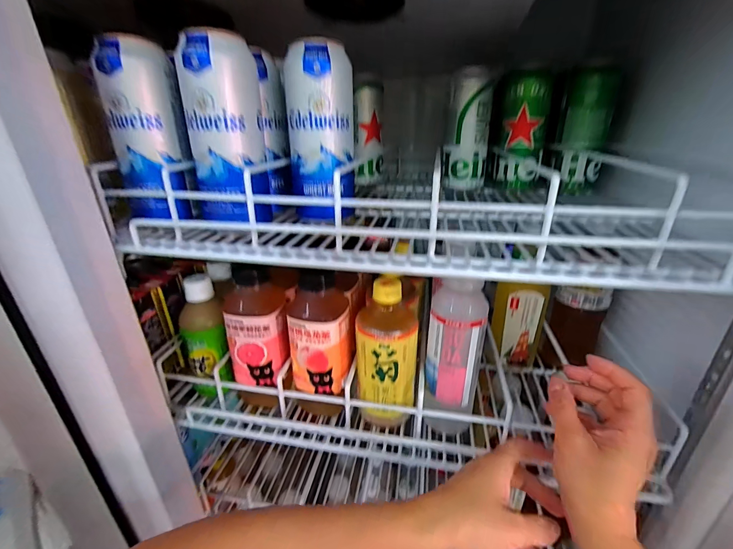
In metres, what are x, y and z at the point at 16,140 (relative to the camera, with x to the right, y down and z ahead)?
(-0.234, -0.090, 0.227)

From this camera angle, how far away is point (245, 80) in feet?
0.956

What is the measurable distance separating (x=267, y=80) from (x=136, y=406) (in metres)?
0.365

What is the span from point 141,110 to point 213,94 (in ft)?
0.271

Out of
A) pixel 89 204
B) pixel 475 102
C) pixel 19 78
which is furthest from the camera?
pixel 475 102

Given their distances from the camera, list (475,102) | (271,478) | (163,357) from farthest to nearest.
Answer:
1. (271,478)
2. (475,102)
3. (163,357)

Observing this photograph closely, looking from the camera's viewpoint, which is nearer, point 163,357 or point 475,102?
point 163,357

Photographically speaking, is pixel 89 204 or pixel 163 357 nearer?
pixel 89 204

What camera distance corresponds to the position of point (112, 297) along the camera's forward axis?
30.8cm

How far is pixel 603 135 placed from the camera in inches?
18.28

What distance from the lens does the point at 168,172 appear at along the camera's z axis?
1.011ft

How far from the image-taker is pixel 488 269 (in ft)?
0.847

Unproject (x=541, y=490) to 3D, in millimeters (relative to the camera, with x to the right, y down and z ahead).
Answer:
(159, 195, 307)

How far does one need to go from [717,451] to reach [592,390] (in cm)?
11.0

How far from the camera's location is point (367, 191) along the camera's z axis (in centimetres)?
58.1

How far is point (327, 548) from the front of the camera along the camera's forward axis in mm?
246

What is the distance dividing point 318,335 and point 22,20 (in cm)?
32.6

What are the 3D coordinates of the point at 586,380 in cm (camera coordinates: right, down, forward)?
(20.1, 9.7, 31.0)

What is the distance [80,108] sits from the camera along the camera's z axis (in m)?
0.341

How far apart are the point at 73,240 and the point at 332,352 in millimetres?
246

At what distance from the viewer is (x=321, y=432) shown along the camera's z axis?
0.393 metres

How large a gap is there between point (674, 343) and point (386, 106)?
1.888 feet

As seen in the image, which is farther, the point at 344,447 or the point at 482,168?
the point at 482,168
